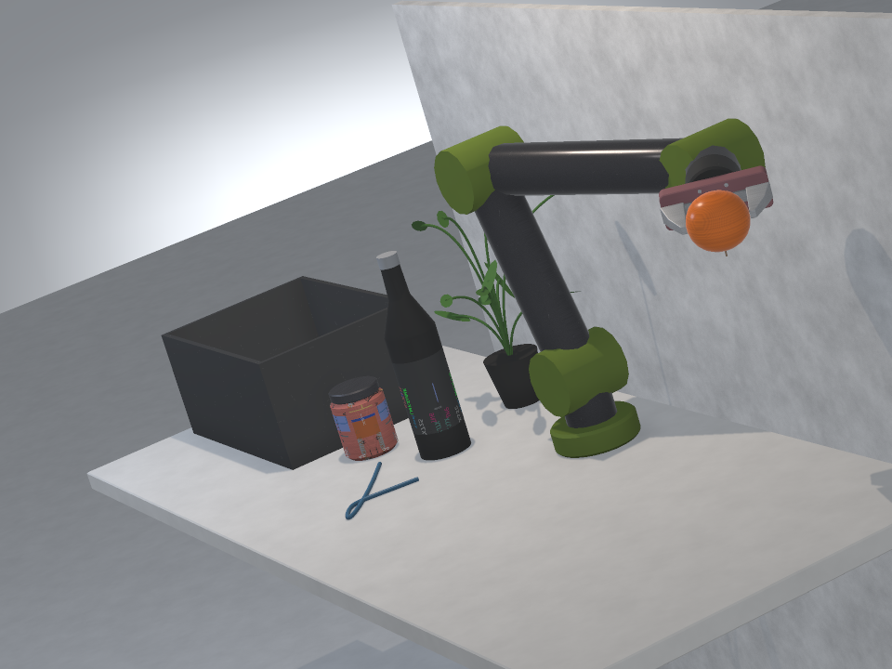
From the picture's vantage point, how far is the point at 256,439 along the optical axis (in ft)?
13.882

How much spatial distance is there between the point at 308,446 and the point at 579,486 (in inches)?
22.77

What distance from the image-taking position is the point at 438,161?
3.842m

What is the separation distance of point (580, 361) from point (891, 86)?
0.613 meters

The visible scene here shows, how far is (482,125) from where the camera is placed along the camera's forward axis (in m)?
4.477

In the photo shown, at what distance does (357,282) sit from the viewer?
7762 mm

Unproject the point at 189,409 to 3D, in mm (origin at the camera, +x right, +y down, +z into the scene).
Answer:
(-408, 119, 4453)

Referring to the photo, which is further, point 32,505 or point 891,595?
point 32,505

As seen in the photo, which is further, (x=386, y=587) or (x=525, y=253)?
(x=525, y=253)

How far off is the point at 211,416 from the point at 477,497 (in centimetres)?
71.4

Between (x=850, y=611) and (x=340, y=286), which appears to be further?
(x=340, y=286)

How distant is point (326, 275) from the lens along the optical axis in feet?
26.031

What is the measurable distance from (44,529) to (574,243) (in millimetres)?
2420

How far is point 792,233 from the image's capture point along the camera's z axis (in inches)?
148.71

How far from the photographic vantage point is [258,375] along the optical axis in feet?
13.512

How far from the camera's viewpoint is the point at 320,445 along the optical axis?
4161 mm

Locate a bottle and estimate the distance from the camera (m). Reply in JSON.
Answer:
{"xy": [421, 369], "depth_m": 3.957}

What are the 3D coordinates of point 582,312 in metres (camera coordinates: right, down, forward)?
(0.215, -0.034, 4.420)
